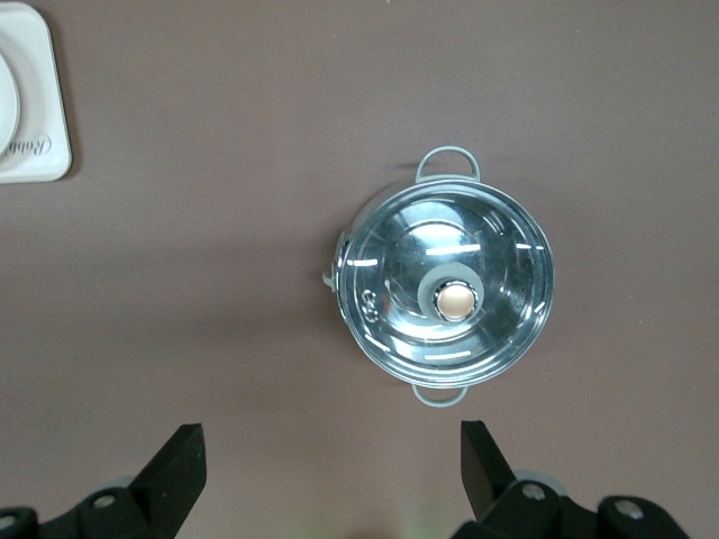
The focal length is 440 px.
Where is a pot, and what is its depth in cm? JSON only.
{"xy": [448, 294], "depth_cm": 43.5}
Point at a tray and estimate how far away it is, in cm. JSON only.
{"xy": [34, 112], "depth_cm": 57.9}
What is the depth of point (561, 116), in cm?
57.4
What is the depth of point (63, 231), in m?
0.61
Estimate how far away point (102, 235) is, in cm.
61.4
